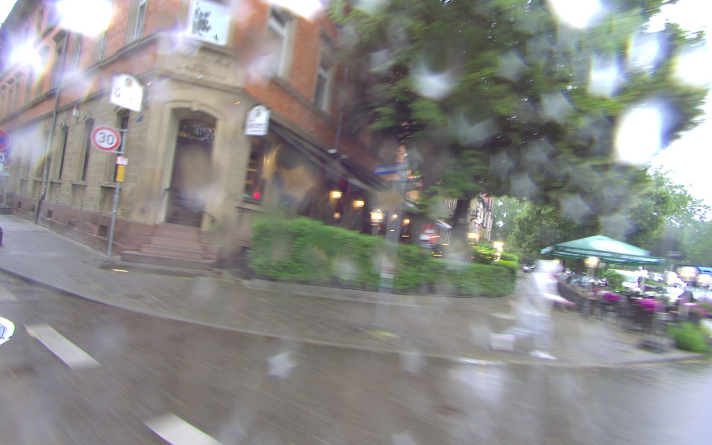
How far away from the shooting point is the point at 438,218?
991 centimetres

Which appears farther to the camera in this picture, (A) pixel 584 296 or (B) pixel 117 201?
(A) pixel 584 296

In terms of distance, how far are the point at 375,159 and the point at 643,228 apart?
26.8 meters

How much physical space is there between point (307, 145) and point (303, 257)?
193 inches

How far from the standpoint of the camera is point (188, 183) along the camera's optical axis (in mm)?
9975

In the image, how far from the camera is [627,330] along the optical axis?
11.5 m

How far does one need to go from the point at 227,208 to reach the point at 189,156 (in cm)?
185

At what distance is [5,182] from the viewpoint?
21988 millimetres

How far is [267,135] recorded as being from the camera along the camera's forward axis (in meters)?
10.6

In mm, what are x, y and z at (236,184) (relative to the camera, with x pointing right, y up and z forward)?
(-3251, 1230, 9779)

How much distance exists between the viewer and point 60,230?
41.4 ft

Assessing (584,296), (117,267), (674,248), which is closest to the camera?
(117,267)

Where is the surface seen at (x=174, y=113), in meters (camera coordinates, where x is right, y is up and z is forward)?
(-4.77, 2.98, 9.51)

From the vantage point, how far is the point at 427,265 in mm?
9712

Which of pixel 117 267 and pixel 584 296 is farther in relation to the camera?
pixel 584 296

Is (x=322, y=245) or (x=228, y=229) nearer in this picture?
(x=322, y=245)

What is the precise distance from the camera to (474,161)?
32.4 ft

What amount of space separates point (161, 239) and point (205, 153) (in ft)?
8.31

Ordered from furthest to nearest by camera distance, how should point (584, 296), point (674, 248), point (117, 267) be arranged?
point (584, 296) > point (674, 248) > point (117, 267)

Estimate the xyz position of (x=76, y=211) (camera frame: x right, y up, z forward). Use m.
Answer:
(-9.00, 0.64, 11.73)

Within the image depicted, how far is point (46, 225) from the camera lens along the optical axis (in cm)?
1386

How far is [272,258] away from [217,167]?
289 centimetres

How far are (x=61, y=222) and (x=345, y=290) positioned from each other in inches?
430
